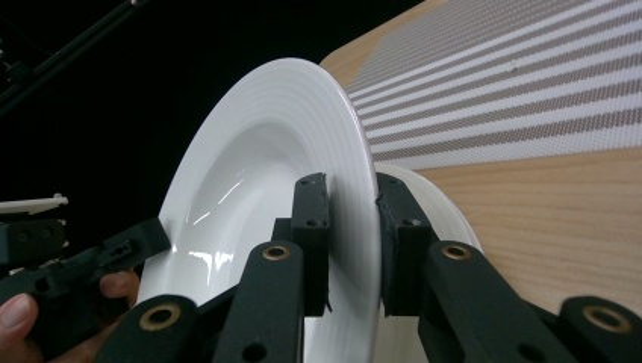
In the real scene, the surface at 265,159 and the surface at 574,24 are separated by 0.234 metres, point to point.
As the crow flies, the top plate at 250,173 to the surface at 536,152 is 0.164 metres.
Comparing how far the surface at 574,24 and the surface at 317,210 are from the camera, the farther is the surface at 574,24.
